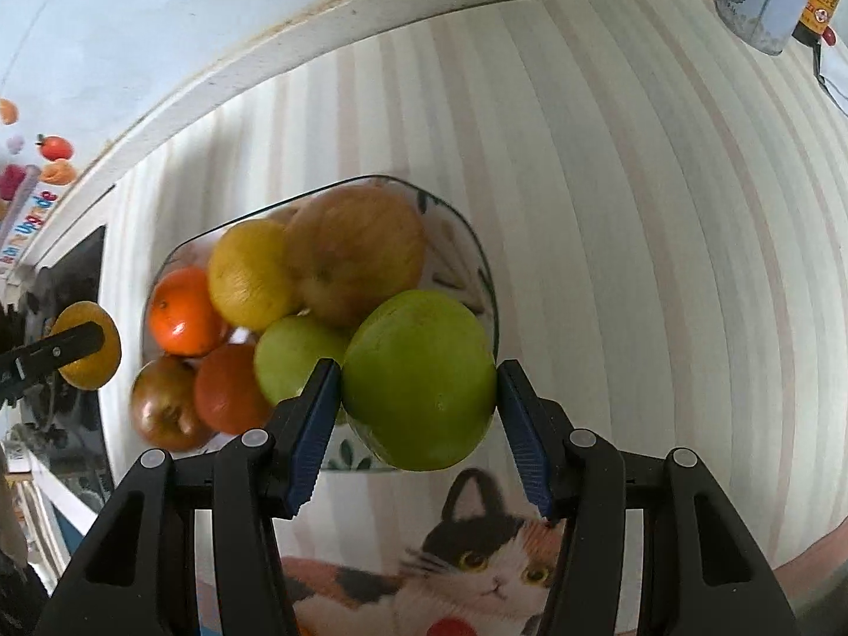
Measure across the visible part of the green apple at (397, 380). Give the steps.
Physical size ≈ 4.6 cm
Endpoints: (342, 380), (496, 380)
Apparent size = 496 − 342 = 154 px
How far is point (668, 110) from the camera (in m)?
0.18
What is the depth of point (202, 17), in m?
0.20
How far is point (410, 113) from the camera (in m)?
0.23
